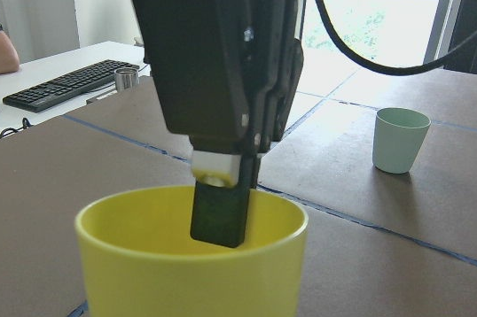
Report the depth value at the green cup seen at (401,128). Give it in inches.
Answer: 23.0 inches.
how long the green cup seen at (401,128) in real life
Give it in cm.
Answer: 10.0 centimeters.
